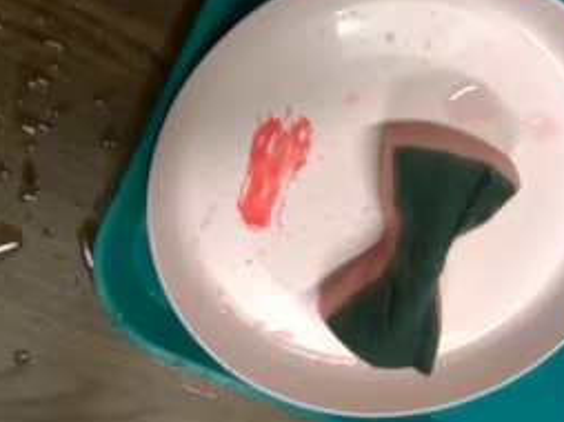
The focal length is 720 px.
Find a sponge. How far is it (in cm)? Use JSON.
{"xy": [449, 183], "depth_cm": 25.5}
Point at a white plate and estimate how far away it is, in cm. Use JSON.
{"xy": [409, 38], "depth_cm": 26.3}
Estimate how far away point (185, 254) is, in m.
0.291
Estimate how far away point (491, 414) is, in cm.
33.8
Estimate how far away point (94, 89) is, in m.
0.275
